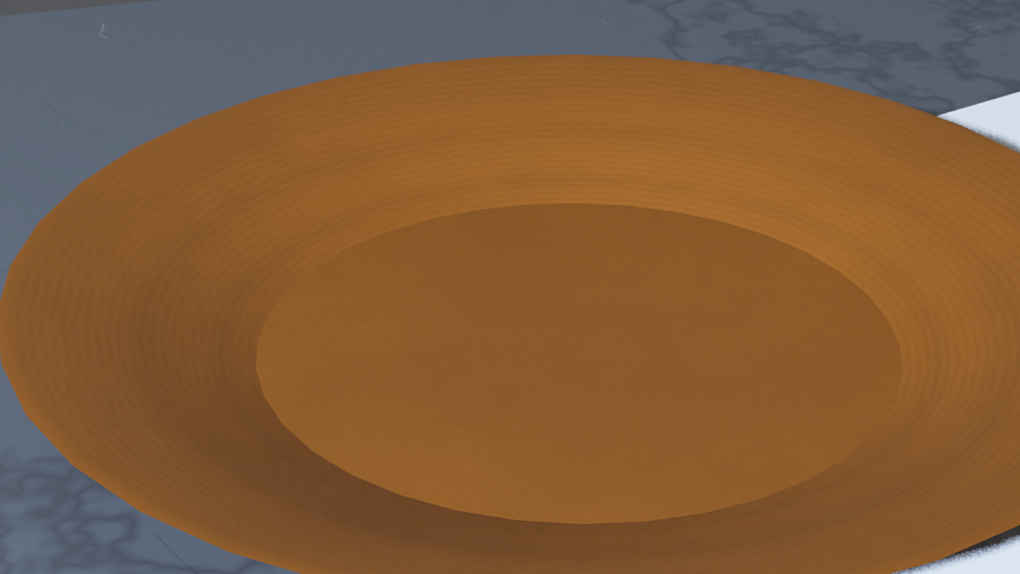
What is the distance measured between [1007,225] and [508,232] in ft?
0.322

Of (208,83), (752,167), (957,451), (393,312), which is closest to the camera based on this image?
(957,451)

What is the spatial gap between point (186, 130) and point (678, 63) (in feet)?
0.357

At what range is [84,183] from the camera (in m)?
0.442

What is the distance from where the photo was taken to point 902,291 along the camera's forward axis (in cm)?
43.0

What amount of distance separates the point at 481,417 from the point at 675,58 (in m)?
0.180

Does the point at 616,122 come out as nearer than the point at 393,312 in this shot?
No

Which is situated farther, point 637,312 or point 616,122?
point 616,122

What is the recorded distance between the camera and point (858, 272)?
1.442 feet

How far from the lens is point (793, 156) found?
470mm

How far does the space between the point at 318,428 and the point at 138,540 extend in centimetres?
3.9

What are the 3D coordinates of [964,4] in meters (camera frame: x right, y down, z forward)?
(0.116, -0.072, 0.582)

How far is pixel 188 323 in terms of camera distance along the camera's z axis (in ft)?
1.357

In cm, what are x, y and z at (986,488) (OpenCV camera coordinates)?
(7.4, 3.1, 35.3)

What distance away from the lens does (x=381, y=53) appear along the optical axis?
552mm

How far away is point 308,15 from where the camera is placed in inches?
22.63

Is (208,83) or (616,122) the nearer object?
(616,122)

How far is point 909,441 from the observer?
1.248 feet

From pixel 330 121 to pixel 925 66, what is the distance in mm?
154

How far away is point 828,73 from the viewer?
0.541 meters

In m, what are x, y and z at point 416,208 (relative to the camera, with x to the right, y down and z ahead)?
(-0.019, -0.016, 0.463)

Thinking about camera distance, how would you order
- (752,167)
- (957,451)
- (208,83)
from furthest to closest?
(208,83), (752,167), (957,451)
